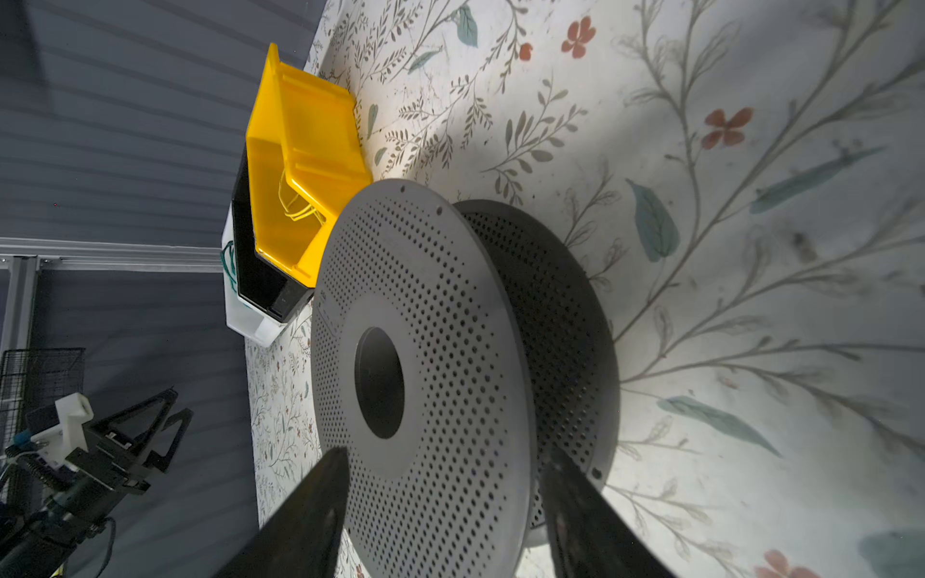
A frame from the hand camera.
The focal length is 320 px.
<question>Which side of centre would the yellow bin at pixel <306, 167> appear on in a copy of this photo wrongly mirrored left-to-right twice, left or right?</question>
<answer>Left.</answer>
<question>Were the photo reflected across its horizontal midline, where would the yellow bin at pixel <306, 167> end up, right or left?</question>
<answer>Left.</answer>
